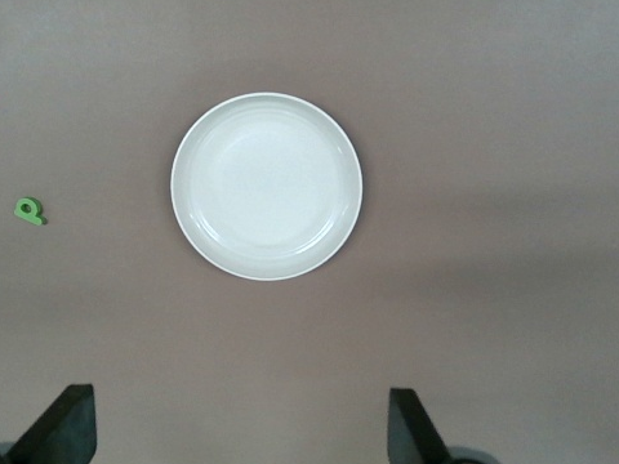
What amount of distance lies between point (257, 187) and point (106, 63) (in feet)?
0.663

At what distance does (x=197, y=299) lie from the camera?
57.2 centimetres

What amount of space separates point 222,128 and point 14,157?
0.232m

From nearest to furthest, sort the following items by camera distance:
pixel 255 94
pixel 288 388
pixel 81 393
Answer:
pixel 81 393 → pixel 255 94 → pixel 288 388

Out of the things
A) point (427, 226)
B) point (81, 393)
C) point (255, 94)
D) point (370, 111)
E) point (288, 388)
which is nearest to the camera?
point (81, 393)

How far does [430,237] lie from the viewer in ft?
1.840

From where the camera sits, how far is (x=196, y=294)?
1.871ft

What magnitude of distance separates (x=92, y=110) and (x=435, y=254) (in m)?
0.404

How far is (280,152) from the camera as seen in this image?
526mm

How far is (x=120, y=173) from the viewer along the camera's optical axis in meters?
0.529

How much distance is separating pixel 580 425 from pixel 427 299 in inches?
10.18

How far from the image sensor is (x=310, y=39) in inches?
19.66

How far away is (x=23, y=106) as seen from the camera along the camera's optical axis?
1.659 ft

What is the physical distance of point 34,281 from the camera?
559mm

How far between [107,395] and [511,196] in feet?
1.726

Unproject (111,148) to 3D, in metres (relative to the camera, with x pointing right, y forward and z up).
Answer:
(-0.213, 0.522, 0.090)

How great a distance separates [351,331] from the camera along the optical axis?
589mm

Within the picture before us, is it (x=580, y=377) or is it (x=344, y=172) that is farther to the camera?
(x=580, y=377)

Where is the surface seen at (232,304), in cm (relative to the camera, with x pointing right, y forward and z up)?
(-8.9, 57.5, -8.4)

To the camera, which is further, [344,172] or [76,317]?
[76,317]

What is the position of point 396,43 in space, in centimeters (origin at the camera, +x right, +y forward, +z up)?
(8.8, 50.4, 19.1)

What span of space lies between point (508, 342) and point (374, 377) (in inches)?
6.35

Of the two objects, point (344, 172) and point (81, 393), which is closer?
point (81, 393)
